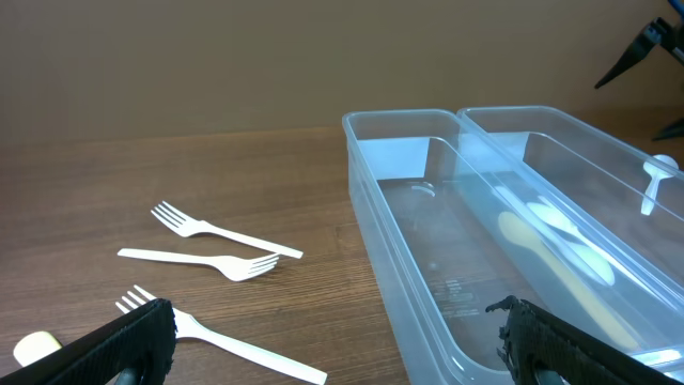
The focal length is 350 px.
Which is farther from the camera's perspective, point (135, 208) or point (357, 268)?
point (135, 208)

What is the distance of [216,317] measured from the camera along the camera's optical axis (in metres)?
0.28

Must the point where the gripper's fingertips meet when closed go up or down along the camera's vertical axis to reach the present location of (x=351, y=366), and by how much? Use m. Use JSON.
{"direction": "down", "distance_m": 0.090}

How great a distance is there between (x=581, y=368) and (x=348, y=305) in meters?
0.24

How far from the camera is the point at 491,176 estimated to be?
1.139 feet

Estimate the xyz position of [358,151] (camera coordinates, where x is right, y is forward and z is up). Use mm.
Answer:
(14, 320, 39)

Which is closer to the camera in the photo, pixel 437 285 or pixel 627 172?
pixel 437 285

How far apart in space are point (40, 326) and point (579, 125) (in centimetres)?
54.6

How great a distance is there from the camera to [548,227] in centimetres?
28.1

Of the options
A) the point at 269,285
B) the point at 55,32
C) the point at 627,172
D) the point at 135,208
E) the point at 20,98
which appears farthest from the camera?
the point at 20,98

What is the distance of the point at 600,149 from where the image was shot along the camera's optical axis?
14.20 inches

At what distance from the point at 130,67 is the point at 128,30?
0.05 meters

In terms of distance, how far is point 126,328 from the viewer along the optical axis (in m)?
0.07

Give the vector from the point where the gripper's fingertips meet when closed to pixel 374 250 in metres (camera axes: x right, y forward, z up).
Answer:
(0.029, 0.216, -0.017)

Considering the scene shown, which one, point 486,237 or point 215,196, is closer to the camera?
point 486,237

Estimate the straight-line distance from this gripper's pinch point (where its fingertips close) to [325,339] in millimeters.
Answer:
187

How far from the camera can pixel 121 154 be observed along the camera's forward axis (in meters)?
0.51

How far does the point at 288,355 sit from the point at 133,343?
19.6 cm

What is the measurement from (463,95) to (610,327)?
1.548ft

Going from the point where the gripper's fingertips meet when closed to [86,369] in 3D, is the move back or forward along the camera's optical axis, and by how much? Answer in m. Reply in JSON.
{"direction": "back", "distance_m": 0.031}

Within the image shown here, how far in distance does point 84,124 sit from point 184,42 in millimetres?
208

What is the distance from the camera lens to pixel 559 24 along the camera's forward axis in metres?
0.59

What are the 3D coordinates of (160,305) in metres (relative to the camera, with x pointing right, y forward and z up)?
(-0.047, 0.089, -0.029)

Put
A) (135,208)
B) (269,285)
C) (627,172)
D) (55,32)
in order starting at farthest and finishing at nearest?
(55,32)
(135,208)
(627,172)
(269,285)

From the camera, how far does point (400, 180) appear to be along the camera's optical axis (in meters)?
0.44

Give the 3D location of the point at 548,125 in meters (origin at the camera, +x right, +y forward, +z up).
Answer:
(0.251, 0.421, 0.083)

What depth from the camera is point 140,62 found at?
1.640 ft
